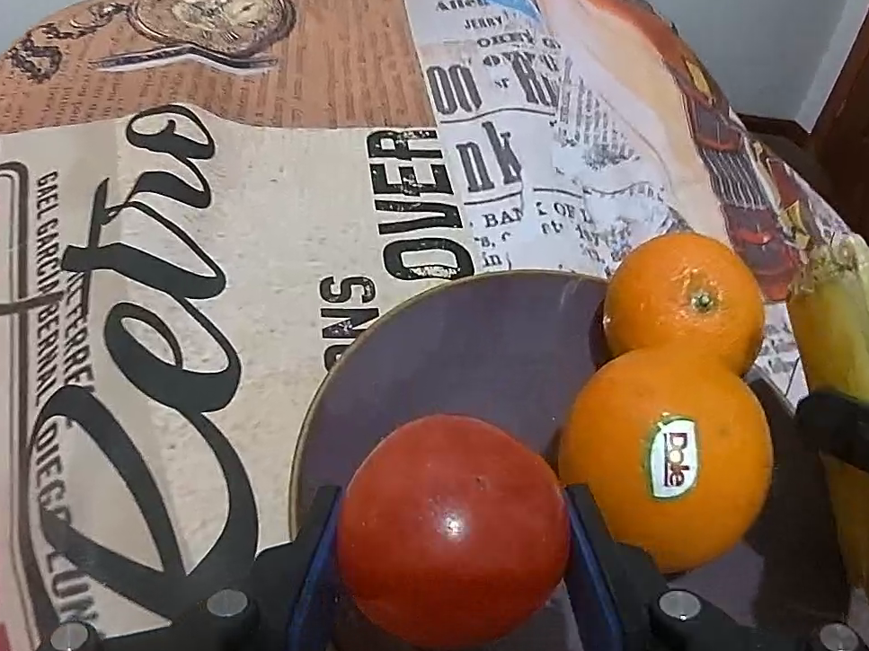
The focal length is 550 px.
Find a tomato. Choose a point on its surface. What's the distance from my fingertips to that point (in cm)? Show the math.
Where the fingertips would meet: at (456, 502), depth ≈ 13.1 cm
Tomato: at (453, 531), depth ≈ 9.2 cm
Ahead = object depth - fingertip depth = 9.2 - 13.1 = -3.9 cm
Right of the fingertips ≈ -0.1 cm
Down from the fingertips ≈ -0.5 cm
Total distance = √(ahead² + right² + down²) = √((-3.9)² + (-0.1)² + (-0.5)²) = 3.9 cm
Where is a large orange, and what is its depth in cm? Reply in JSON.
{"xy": [668, 433], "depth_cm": 13.0}
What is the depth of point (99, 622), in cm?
12.3
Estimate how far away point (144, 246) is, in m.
0.203
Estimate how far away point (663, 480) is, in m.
0.127
